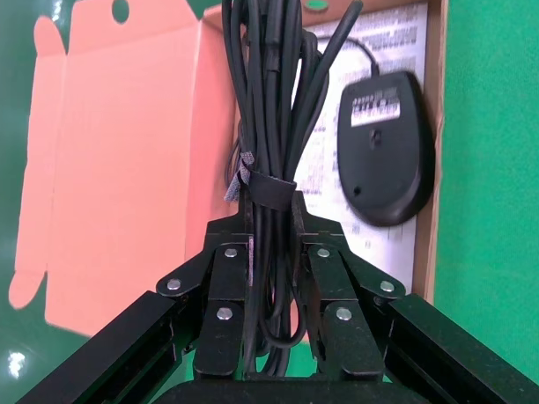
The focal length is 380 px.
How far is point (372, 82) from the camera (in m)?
0.235
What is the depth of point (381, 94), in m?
0.232
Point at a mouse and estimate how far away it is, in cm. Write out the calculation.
Position in the image: (387, 150)
Endpoints: (385, 74), (385, 226)
Size in pixels = 226 - 74 = 152 px
Physical size ~ 9.2 cm
Depth = focal length * physical size / size in pixels = 380 * 9.2 / 152 = 23.0 cm
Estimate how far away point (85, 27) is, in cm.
37.8
